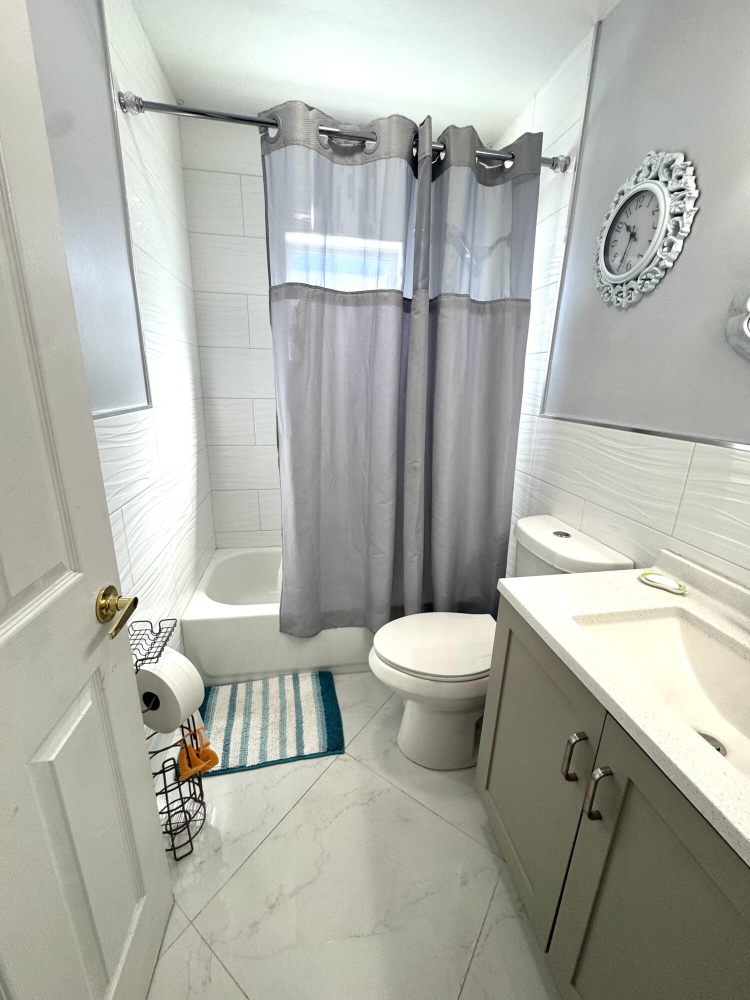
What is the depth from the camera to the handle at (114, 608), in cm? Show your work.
Opposite edges: (137, 598), (109, 638)
Real span across the view ~ 8.6 cm
Span in the image = sqrt((137 - 109)**2 + (638 - 598)**2) = 49 px
Focal length ~ 400 px
Distance = focal length * real span / span in the image = 400 * 8.6 / 49 = 70.2 cm
